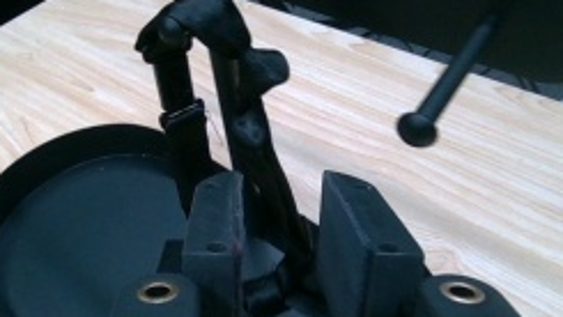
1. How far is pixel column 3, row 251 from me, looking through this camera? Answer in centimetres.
Roughly 30.2 centimetres.
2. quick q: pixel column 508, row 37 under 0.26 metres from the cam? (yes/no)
Yes.
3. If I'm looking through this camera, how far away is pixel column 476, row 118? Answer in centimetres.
Roughly 36.2 centimetres.
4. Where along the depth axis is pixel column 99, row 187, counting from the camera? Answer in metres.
Roughly 0.335 metres.
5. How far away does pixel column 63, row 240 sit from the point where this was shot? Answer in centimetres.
Roughly 30.6 centimetres.
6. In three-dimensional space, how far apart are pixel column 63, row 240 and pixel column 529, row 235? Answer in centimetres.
Roughly 28.0 centimetres.
